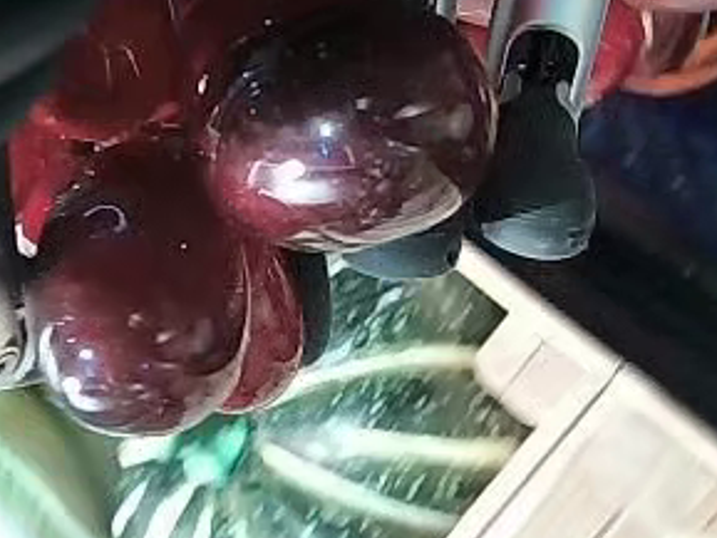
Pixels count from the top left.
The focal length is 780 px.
Looking through the camera, point (167,519) is about 35.0 centimeters away.
Subtracting the depth of point (256,75) from that of point (534,482) gives 18.3 centimeters.
For point (132,464) versus point (204,226), closer to the camera is point (204,226).
The camera is separated from point (512,489) by 26.2 centimeters.
The camera is separated from point (504,437) by 28.7 centimeters.
Measured point to point, point (167,519) and point (204,226) are 30.6 centimeters apart.
The distance from point (534,482) to point (504,437) is 3.0 centimeters.
Measured in 3D, the distance from point (256,75) to point (512,489) is 21.7 centimeters.
